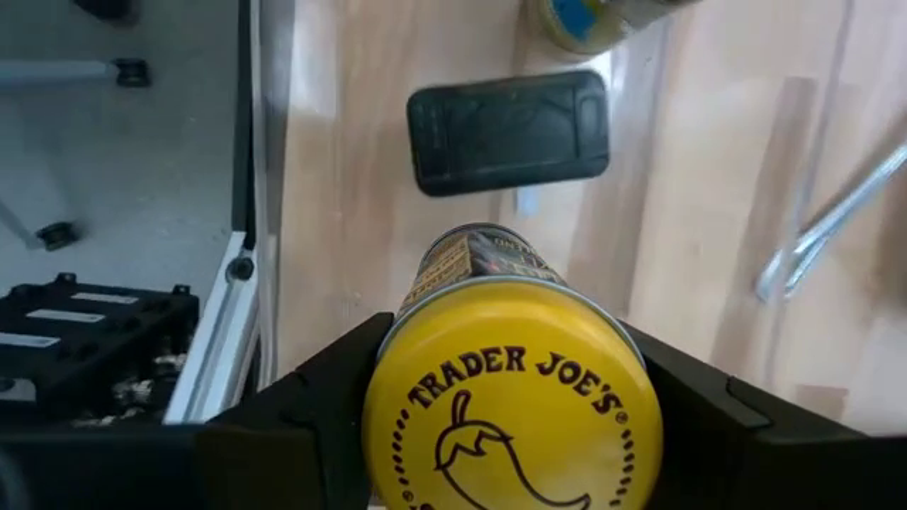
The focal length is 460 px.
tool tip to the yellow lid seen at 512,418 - 41 mm
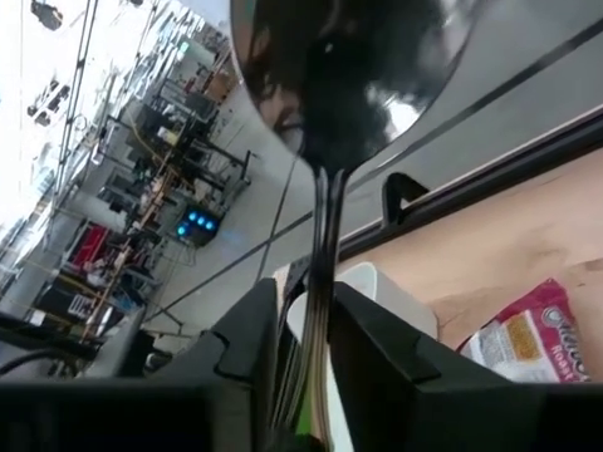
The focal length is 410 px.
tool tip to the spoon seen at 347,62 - 59 mm
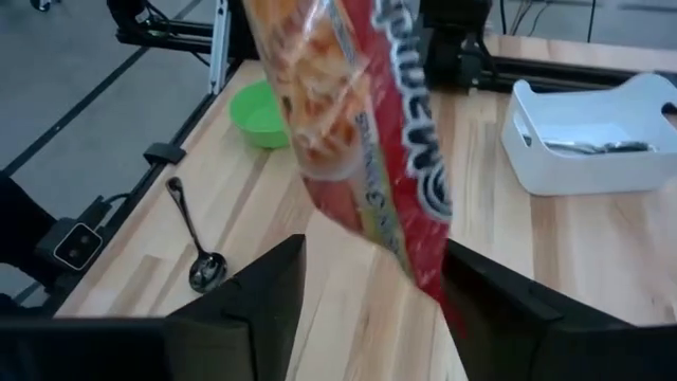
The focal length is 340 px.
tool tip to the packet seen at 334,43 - 63 mm
